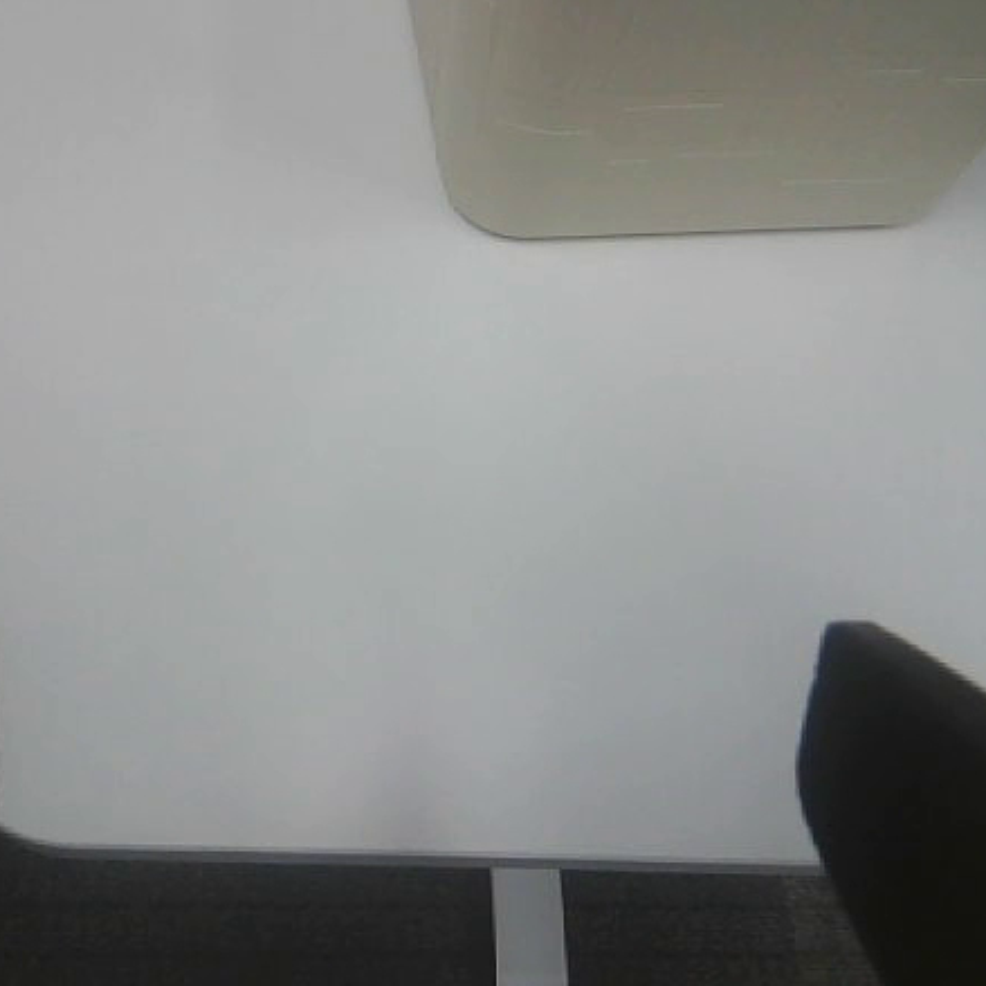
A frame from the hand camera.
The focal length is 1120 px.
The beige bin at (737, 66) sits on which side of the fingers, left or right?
right
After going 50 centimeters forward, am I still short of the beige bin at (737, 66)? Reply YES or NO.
NO
